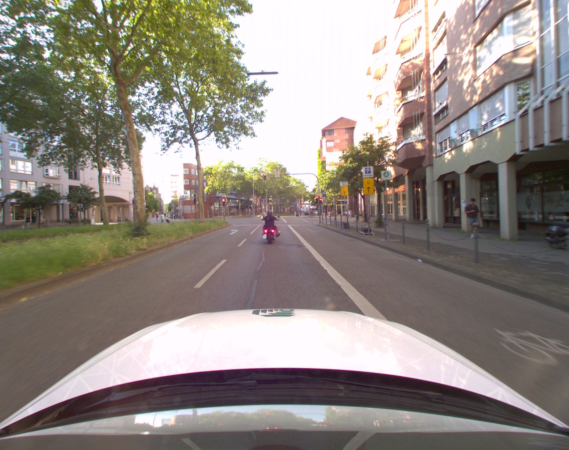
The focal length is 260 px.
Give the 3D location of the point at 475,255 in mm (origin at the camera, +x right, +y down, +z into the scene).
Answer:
(5421, 852, 7791)

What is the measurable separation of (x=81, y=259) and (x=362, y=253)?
8498mm

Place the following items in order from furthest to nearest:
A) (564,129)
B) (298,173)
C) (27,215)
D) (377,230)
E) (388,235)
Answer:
1. (27,215)
2. (298,173)
3. (377,230)
4. (388,235)
5. (564,129)

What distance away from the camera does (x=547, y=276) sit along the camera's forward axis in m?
5.50

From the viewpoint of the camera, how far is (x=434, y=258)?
7.60m

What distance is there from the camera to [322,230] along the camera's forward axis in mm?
20211

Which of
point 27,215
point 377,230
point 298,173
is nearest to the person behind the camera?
point 377,230

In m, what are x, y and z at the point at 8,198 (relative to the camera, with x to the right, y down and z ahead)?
(-31.68, -2.94, 27.66)

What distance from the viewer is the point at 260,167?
227 ft

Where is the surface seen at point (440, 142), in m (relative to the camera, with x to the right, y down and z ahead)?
(9.98, -5.28, 17.03)

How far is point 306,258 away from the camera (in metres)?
8.39

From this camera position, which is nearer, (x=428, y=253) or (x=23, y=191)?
(x=428, y=253)

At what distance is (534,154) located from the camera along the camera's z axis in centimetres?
1036

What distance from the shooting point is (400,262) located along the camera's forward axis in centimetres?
776

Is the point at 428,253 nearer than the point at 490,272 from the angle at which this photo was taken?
No

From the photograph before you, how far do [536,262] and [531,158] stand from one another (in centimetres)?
611

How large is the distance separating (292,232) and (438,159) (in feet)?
34.5

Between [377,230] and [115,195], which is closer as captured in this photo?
[377,230]

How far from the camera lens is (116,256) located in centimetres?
781

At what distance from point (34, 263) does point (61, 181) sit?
44263 millimetres

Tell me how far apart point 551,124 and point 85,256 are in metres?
14.6

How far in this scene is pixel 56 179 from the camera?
3725cm

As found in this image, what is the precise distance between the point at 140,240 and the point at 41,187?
39753mm
